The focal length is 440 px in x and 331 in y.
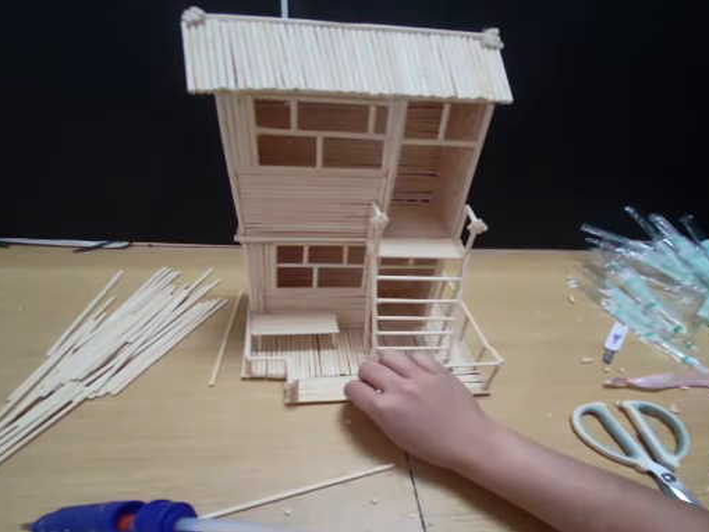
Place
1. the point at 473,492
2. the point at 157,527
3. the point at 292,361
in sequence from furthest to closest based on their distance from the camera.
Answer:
the point at 292,361 → the point at 473,492 → the point at 157,527

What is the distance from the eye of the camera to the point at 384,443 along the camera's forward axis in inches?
13.15

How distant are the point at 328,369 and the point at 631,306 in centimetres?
42.0

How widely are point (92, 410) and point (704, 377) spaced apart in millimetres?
618

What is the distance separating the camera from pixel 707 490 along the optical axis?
300 mm

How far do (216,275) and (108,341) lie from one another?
0.182 meters

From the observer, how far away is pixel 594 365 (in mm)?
450

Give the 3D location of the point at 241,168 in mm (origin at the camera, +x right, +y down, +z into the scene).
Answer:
(-82, -89, 360)

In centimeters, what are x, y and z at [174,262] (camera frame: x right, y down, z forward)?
(-24.3, -0.1, 63.0)

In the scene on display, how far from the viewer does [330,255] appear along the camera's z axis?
1.407 ft

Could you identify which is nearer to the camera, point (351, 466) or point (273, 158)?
point (351, 466)

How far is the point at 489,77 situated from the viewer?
0.348 m

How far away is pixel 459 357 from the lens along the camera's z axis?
1.475 feet

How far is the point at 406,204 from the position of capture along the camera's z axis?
49.1 cm

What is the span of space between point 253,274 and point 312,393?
0.158m

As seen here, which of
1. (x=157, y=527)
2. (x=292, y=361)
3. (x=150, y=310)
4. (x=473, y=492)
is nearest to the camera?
(x=157, y=527)

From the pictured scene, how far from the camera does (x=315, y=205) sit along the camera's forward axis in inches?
15.15

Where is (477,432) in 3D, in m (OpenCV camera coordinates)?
(0.086, 0.151, 0.277)

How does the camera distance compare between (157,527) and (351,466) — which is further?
(351,466)

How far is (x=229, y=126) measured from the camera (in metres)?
0.341

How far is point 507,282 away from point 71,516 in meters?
0.563

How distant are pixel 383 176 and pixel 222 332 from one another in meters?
0.267
